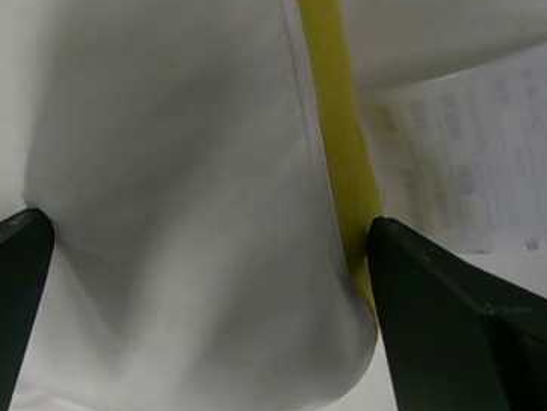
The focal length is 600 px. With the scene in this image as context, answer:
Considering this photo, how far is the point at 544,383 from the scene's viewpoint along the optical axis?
2.76 inches

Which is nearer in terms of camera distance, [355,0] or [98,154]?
[98,154]

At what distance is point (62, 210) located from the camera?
0.495ft

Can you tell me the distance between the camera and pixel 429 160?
18.8cm

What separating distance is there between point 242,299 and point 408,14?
94 millimetres

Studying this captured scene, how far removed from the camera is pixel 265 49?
132mm

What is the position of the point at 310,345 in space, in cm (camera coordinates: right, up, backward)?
(0.9, -3.5, -15.4)

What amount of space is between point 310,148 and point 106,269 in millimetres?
62

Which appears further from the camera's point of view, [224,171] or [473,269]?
[224,171]

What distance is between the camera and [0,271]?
0.118 meters

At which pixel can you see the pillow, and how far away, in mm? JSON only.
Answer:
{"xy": [124, 62], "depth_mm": 137}

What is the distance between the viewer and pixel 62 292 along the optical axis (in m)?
0.158

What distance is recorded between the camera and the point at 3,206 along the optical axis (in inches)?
6.14

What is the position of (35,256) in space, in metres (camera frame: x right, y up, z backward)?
(-0.056, -0.012, -0.138)

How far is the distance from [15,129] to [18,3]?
0.104ft

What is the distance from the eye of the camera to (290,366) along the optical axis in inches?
6.13

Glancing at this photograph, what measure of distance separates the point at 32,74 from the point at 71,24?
1.7 cm

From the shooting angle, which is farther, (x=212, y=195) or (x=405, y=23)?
(x=405, y=23)
